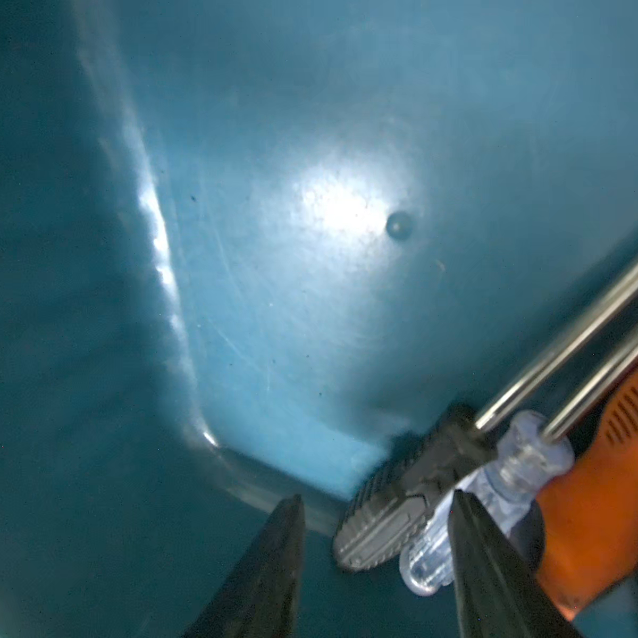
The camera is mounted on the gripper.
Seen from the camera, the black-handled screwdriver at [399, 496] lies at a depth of 0.11 metres.
